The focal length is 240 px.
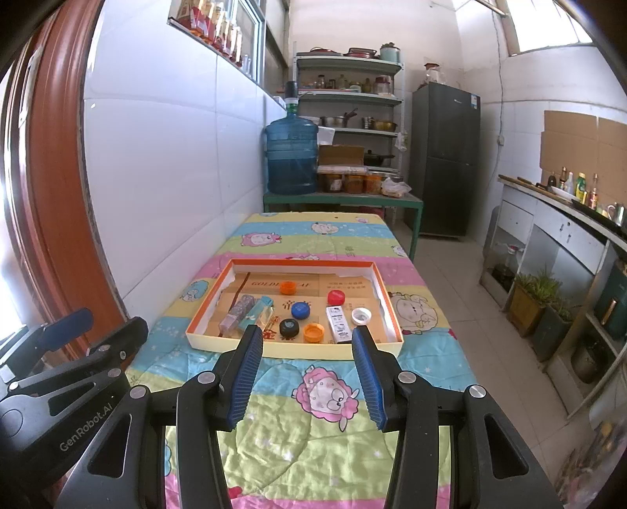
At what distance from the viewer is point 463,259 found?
1.725 meters

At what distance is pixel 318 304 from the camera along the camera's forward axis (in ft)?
1.325

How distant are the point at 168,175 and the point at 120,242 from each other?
0.573 ft

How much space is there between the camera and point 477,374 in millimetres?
777

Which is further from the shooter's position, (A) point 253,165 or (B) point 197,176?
(A) point 253,165

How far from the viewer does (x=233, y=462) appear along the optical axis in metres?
0.177

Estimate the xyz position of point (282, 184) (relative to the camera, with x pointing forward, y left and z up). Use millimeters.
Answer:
(1157, 137, 418)

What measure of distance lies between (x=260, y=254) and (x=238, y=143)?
440 millimetres

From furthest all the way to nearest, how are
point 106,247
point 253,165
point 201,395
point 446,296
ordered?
1. point 446,296
2. point 253,165
3. point 106,247
4. point 201,395

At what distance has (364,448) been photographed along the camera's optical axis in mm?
195

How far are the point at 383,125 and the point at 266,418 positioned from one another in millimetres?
2260

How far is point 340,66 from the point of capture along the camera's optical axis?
5.712ft

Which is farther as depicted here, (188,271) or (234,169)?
(234,169)

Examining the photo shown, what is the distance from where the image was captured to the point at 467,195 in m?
1.866

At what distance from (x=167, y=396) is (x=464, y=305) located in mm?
1494

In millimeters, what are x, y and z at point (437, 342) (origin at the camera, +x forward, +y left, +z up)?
(324, -197, -115)

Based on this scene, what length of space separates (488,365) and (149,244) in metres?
1.267

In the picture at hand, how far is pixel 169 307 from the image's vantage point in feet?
1.300

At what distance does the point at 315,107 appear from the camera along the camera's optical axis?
2009mm

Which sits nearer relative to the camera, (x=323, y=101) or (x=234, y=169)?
(x=234, y=169)

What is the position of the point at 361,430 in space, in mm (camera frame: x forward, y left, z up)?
(214, -56, -176)

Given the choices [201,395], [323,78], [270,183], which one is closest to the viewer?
[201,395]

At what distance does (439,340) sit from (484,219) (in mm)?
2194
